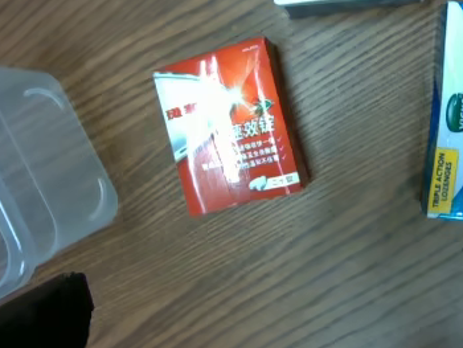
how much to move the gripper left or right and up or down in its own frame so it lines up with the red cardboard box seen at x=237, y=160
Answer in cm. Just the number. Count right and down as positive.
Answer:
(-2.9, 3.9)
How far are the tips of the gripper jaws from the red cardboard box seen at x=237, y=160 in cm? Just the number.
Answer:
14.9
